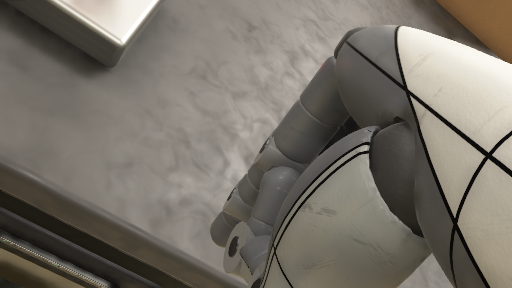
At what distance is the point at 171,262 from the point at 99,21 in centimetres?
24.8

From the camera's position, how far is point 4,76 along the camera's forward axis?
1.288 ft

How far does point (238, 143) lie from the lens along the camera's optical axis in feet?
1.685

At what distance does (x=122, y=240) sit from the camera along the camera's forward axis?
40.2 cm

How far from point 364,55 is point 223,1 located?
0.557 metres

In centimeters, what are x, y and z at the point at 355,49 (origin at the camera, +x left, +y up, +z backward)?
(-2.8, 2.6, -11.9)

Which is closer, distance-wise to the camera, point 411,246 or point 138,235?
point 411,246

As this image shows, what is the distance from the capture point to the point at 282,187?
14.2 cm

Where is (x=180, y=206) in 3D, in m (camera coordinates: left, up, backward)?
(0.076, -0.063, -0.430)

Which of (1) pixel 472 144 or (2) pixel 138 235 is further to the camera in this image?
(2) pixel 138 235

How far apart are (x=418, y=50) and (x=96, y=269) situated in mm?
969

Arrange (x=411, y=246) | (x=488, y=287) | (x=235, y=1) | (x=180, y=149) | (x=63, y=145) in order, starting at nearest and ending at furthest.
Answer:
(x=488, y=287) → (x=411, y=246) → (x=63, y=145) → (x=180, y=149) → (x=235, y=1)

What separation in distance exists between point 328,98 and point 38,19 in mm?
392

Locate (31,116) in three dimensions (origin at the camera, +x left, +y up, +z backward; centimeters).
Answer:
(20.4, 2.5, -38.9)

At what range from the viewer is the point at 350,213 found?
0.280ft

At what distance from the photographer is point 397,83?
0.307ft

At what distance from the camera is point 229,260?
0.146 meters

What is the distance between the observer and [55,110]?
40.4cm

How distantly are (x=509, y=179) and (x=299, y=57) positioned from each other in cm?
62.8

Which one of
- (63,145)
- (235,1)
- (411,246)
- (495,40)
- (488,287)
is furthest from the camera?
(495,40)

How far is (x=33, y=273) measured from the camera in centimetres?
108.7

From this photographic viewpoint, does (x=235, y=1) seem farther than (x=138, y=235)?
Yes

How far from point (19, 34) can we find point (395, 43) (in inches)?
16.58
